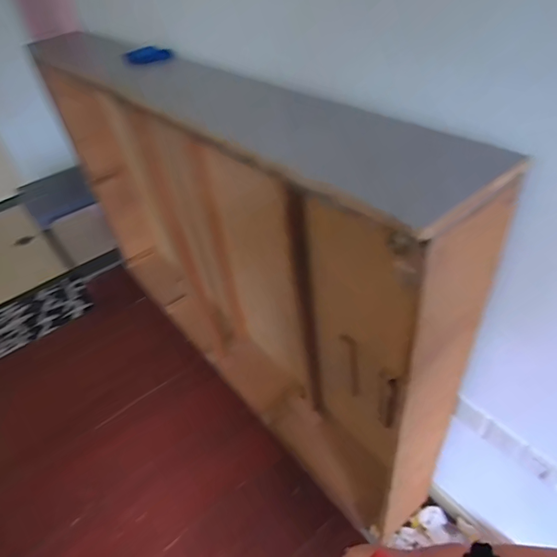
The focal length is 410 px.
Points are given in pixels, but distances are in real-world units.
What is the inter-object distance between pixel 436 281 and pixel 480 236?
0.482ft

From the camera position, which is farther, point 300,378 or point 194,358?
point 194,358

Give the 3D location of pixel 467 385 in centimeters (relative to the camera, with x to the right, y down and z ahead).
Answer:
(45.2, 25.6, 98.9)

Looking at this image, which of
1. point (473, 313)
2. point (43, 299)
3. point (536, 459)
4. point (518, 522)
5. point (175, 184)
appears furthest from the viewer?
point (43, 299)

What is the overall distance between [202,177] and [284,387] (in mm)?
919

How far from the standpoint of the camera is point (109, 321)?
215.2cm

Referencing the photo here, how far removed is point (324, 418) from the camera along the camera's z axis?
1.615m

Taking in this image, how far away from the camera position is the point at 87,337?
2.060 metres

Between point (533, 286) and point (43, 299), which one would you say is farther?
point (43, 299)

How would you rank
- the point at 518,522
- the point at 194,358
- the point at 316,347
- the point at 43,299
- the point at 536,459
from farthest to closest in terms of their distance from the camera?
the point at 43,299, the point at 194,358, the point at 316,347, the point at 518,522, the point at 536,459

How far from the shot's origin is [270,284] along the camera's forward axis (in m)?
1.755

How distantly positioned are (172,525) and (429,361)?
52.65 inches

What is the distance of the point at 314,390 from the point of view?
5.374ft

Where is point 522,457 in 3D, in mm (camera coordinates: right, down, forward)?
(564, 414, 958)

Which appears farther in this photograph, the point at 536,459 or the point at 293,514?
the point at 293,514

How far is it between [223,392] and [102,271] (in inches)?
45.73

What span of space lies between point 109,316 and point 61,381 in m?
0.440

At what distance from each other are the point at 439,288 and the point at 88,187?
208.0 cm

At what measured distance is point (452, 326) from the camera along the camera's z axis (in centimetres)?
83.8

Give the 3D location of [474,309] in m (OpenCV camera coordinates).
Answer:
(0.373, 0.058, 0.789)

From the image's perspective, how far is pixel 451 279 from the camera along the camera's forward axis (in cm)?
78.7

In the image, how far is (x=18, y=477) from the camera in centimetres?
155.0

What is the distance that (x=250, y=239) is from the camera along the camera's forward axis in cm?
168.5
